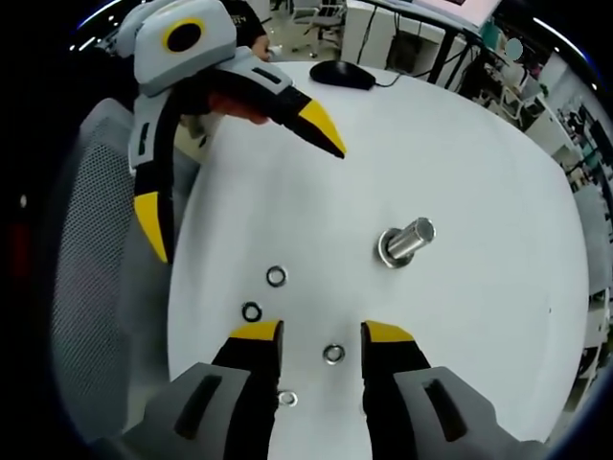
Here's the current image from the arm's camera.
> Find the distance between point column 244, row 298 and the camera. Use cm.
The camera is 16.9 cm from point column 244, row 298.
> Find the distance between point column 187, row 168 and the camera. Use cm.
The camera is 20.4 cm from point column 187, row 168.
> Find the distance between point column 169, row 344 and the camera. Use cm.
The camera is 15.1 cm from point column 169, row 344.
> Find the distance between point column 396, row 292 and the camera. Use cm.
The camera is 17.1 cm from point column 396, row 292.
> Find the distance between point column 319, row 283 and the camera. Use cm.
The camera is 17.4 cm from point column 319, row 283.
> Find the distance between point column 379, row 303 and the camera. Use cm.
The camera is 16.9 cm from point column 379, row 303.
